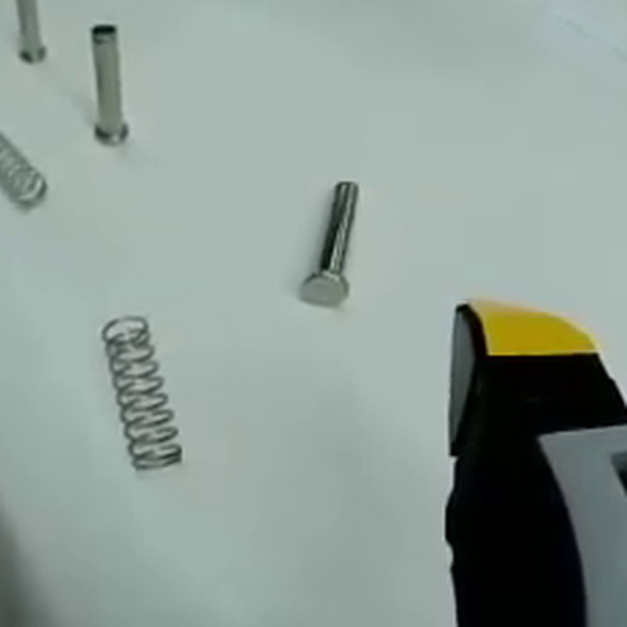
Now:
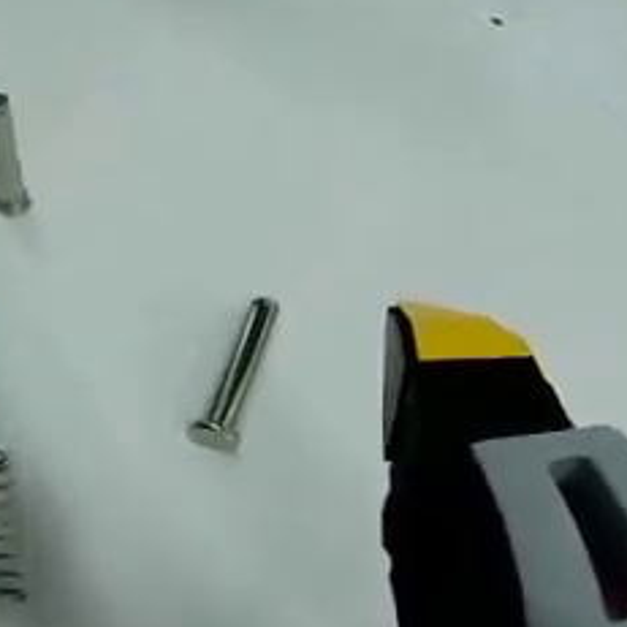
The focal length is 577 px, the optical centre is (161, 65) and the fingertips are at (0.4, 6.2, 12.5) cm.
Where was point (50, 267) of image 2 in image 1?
[155, 177]
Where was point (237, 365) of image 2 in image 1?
[331, 231]
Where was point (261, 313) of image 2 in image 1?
[345, 192]
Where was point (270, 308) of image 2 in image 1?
[351, 188]
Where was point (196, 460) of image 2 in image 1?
[308, 315]
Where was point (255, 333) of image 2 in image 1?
[341, 207]
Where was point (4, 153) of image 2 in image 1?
[110, 82]
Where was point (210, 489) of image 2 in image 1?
[324, 336]
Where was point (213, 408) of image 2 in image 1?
[321, 261]
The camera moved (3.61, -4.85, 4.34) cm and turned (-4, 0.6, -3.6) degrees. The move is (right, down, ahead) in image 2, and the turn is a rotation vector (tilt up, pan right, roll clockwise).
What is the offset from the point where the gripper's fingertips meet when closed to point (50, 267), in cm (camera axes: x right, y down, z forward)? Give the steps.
Match in image 1: (155, 177)
Lens distortion: too large to triangulate
Estimated depth ≈ 21.7 cm
Right of the camera ≈ -4.4 cm
Down from the camera ≈ 8.0 cm
Offset = (right, down, depth) − fingertips = (-4.4, 8.0, 21.7) − (0.4, 6.2, 12.5) = (-4.8, 1.8, 9.2) cm
Between the fingers? no
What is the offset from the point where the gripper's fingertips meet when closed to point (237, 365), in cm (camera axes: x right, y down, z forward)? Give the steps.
Match in image 1: (331, 231)
Lens distortion: too large to triangulate
Estimated depth ≈ 18.0 cm
Right of the camera ≈ 2.6 cm
Down from the camera ≈ 10.4 cm
Offset = (right, down, depth) − fingertips = (2.6, 10.4, 18.0) − (0.4, 6.2, 12.5) = (2.2, 4.2, 5.5) cm
Between the fingers? no
